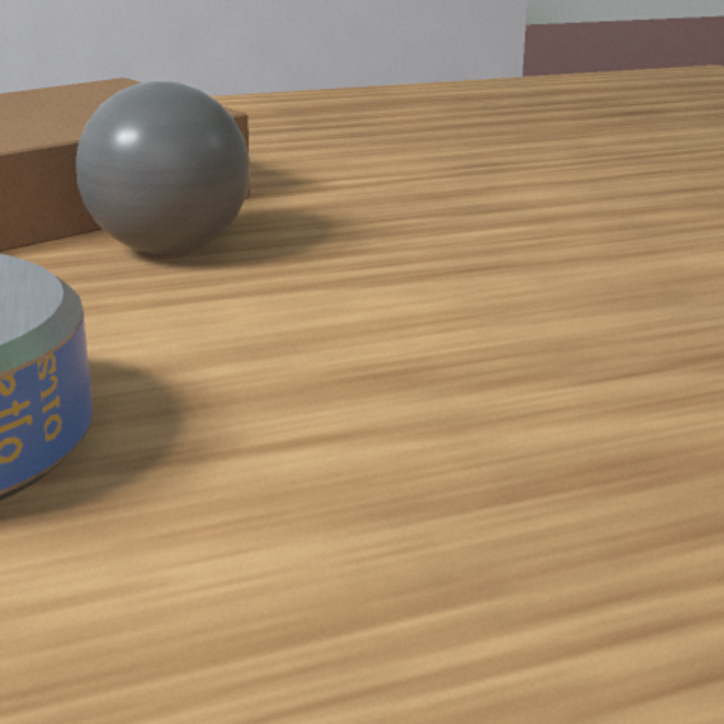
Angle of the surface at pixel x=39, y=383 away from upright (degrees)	0
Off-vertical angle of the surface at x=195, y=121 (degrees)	43
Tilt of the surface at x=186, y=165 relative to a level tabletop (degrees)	76
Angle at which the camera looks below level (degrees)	24
